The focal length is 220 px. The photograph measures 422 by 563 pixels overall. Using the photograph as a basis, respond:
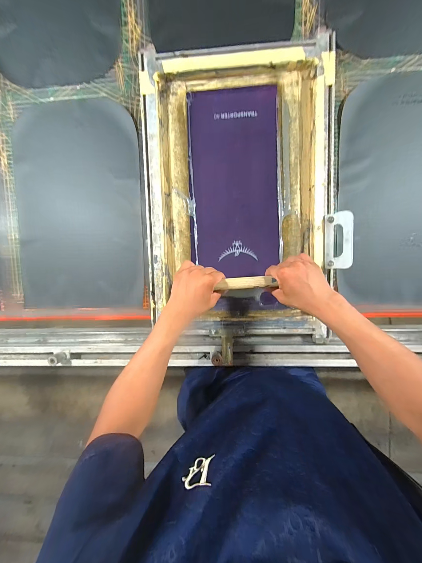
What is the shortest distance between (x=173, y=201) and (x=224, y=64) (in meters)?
0.317

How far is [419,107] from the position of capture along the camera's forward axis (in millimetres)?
484

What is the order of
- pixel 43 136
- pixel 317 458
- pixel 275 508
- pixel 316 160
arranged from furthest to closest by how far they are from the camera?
pixel 43 136 > pixel 316 160 > pixel 317 458 > pixel 275 508

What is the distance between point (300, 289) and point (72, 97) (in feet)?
2.300

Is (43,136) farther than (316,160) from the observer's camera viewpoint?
Yes

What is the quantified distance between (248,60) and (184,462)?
73.5 centimetres

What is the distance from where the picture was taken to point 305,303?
367 mm

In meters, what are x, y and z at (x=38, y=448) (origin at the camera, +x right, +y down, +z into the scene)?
(-1.129, 1.093, 1.428)

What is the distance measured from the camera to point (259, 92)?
0.502 metres

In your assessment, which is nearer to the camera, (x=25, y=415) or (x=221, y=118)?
(x=221, y=118)

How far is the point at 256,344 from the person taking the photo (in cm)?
54.3

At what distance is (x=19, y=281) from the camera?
0.592 m

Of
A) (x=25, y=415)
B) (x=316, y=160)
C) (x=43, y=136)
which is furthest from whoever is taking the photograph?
(x=25, y=415)

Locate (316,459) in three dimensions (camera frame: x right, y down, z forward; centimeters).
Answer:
(10.3, 17.4, 21.3)

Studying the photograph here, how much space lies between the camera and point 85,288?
22.72 inches

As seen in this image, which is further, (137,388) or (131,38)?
(131,38)

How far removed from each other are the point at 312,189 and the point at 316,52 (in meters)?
0.280

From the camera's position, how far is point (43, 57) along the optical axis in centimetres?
53.7

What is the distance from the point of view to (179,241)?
541 mm

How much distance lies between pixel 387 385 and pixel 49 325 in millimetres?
740

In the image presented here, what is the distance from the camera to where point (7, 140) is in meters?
0.558

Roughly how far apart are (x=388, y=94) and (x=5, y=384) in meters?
2.424

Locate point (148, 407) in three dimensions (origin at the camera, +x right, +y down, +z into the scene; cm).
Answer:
(-10.1, 20.2, 34.9)
